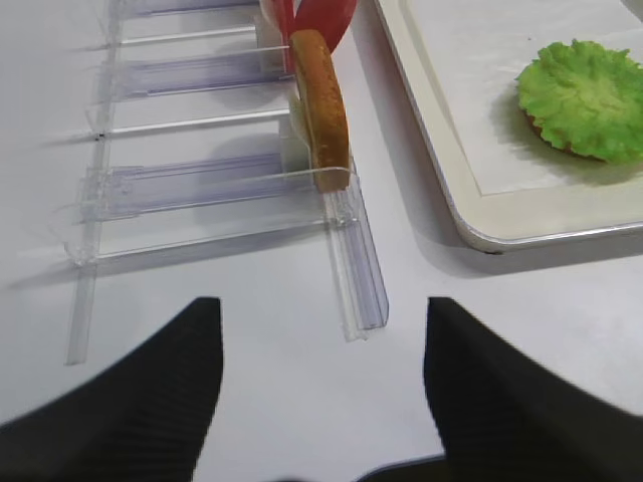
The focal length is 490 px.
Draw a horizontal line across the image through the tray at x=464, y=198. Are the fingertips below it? Yes.
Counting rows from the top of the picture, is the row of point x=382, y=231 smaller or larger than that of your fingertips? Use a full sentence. The row number is smaller for point x=382, y=231.
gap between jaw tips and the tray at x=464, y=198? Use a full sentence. The Euclidean distance from the gripper fingertips to the tray is 8.8 in.
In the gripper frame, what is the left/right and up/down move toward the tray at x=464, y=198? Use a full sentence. Aligning the claw with the tray at x=464, y=198 in gripper coordinates takes 3.7 in to the right and 1.4 in down.
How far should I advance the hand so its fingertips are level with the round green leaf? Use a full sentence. Looking down the gripper's axis, the fingertips are behind the round green leaf by 10.0 in.
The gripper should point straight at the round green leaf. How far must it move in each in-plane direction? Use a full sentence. The gripper is lined up with the round green leaf once it moves 7.5 in to the right and 0.8 in up.
